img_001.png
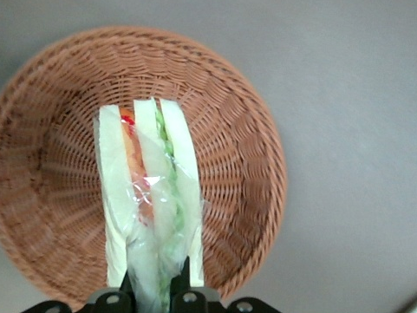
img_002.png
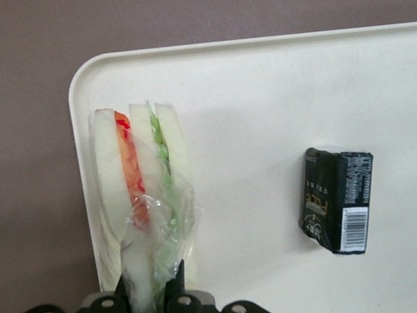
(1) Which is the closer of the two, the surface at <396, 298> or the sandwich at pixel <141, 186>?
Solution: the sandwich at pixel <141, 186>
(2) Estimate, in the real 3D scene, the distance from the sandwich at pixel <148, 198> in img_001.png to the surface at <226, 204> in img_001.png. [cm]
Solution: 22.6 centimeters
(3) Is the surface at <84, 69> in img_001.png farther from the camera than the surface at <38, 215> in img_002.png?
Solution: yes
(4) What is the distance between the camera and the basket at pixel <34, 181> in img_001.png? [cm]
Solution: 35.2 centimeters
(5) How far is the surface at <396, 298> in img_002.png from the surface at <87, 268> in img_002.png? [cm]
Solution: 27.7 centimeters
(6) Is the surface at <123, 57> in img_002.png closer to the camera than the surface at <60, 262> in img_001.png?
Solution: yes
